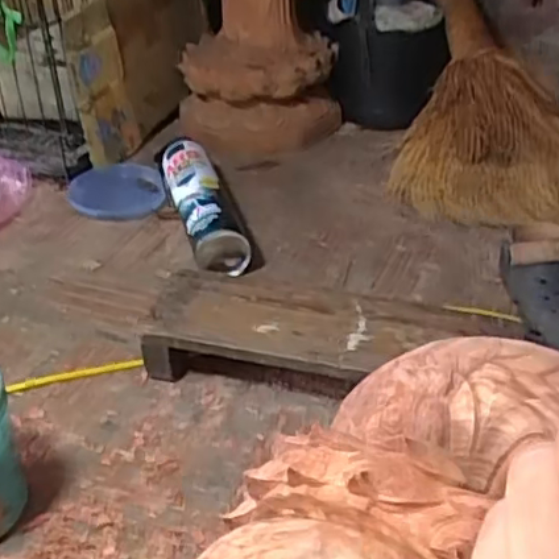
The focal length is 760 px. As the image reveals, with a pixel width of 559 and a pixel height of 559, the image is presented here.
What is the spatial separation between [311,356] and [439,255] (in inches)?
10.96

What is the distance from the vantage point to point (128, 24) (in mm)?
981

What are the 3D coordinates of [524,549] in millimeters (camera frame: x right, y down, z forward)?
(51, 57, 163)

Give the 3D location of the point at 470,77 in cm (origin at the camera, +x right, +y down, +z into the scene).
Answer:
(24.5, -26.2, 101.5)

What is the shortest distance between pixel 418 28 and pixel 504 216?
315 millimetres

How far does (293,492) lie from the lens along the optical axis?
350 millimetres

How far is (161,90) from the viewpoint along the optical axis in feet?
3.55

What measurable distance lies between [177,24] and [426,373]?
2.709ft

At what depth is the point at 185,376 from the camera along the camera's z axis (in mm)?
722

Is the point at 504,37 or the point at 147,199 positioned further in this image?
the point at 504,37

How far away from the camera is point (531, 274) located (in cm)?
75.0

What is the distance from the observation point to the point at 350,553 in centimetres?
30.4

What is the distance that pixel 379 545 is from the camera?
0.31m

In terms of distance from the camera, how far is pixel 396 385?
0.40 m

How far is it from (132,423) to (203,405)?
6.8 centimetres

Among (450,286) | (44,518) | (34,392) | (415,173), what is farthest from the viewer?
(415,173)

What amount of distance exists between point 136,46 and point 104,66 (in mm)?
67

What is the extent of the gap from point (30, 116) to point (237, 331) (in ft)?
1.64

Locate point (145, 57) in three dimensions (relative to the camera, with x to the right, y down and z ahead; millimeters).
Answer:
(-184, -304, 1039)

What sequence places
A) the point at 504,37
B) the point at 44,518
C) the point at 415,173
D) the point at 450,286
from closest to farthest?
the point at 44,518
the point at 450,286
the point at 415,173
the point at 504,37

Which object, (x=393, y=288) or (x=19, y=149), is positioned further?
(x=19, y=149)

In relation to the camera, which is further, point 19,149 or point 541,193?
point 19,149

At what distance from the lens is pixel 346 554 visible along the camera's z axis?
0.30 metres
